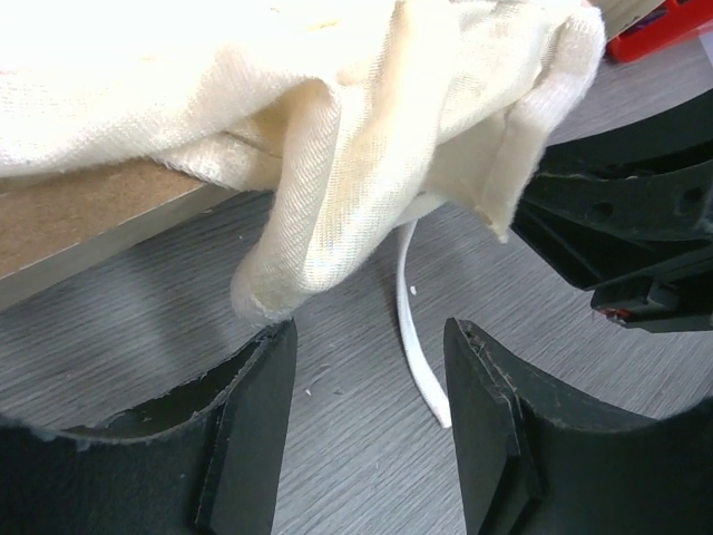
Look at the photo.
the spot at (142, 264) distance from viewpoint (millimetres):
206
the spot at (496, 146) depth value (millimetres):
169
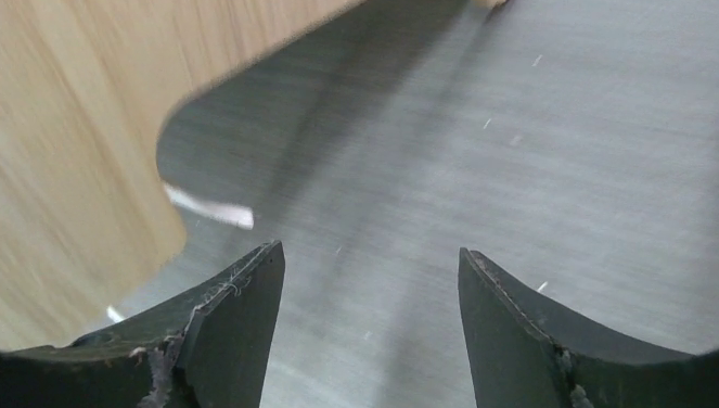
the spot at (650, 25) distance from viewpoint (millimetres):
296
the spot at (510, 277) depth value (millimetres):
115
